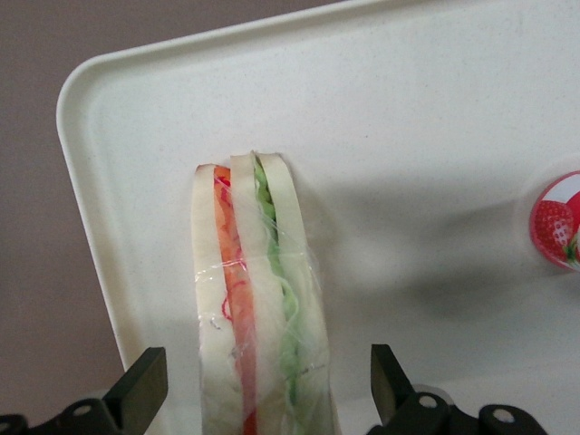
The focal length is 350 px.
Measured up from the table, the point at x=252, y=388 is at 7.1 cm.
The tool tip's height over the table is 3.8 cm.
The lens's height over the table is 18.5 cm.
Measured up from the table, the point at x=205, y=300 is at 5.8 cm.
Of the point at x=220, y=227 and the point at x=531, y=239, the point at x=220, y=227 is higher.
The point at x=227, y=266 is 5.0 cm above the table.
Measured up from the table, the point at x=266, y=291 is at 5.4 cm.
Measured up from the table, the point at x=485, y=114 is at 0.0 cm.
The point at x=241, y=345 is 6.5 cm above the table.
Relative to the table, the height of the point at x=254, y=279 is 5.3 cm.
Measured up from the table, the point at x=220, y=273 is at 5.2 cm.
